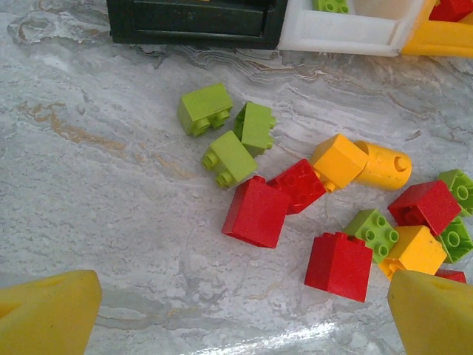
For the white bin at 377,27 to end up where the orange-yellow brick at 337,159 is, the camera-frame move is 4.1cm to the left, 11.2cm down and 1.9cm back.
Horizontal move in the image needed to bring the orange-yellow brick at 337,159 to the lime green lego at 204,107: left.
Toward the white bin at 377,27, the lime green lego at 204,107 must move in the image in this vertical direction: up.
